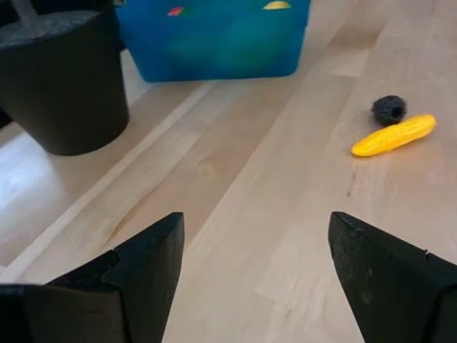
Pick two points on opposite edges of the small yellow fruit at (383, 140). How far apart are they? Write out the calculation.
Real size ≈ 6.4 cm
Edge pixels: (352, 153), (435, 120)
Size in pixels = √((435 − 352)² + (153 − 120)²) = 89 px
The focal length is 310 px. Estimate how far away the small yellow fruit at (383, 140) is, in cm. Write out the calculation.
Depth = focal length × real size ÷ size in pixels = 310 × 6.4 ÷ 89 = 22.3 cm
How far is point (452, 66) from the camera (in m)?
0.293
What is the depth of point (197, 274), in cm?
17.1
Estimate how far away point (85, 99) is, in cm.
22.7
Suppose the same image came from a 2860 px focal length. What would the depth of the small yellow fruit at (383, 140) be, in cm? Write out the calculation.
Depth = focal length × real size ÷ size in pixels = 2860 × 6.4 ÷ 89 = 205.7 cm
